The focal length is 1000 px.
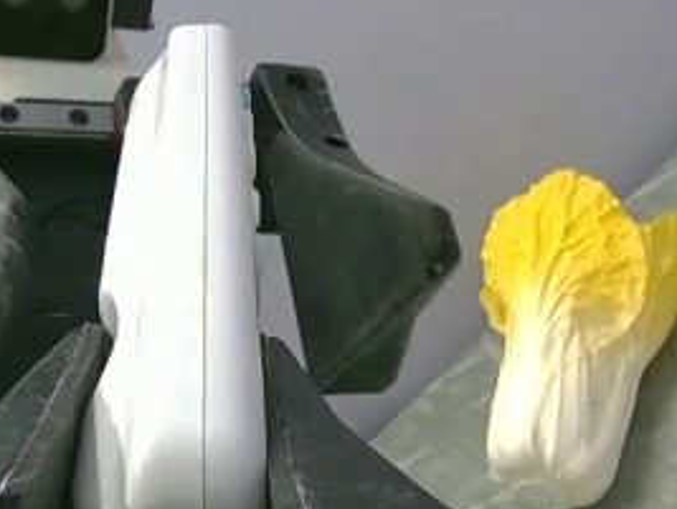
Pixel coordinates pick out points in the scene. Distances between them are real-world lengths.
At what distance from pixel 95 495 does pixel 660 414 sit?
0.557 meters

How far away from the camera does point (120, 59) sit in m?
0.307

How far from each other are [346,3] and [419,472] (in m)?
0.344

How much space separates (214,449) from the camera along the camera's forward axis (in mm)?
99

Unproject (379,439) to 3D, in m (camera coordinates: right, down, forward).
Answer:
(0.030, 0.145, 0.797)

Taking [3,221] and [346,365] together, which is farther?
[346,365]

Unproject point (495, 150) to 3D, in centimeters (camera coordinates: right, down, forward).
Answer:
(12.0, -8.2, 79.7)

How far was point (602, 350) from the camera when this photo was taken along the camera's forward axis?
1.963ft

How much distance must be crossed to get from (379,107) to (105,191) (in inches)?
19.57

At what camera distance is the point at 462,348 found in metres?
0.835

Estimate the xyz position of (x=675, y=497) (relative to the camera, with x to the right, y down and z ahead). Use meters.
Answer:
(0.179, 0.130, 0.562)

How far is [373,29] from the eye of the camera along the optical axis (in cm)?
74.7

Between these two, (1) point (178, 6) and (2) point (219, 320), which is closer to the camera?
(2) point (219, 320)

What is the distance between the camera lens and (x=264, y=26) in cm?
72.5

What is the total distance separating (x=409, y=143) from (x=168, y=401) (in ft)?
2.250

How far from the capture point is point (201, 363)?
109 mm

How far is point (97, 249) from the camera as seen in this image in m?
0.257

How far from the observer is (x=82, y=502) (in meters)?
0.103

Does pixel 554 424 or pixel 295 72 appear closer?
pixel 295 72

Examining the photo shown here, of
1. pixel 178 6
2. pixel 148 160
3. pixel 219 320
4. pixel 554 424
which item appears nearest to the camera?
pixel 219 320

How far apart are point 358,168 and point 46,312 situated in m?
0.085

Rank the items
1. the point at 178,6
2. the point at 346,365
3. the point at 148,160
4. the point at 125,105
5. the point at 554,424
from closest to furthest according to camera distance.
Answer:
the point at 148,160 → the point at 346,365 → the point at 125,105 → the point at 554,424 → the point at 178,6

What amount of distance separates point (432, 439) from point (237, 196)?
24.86 inches
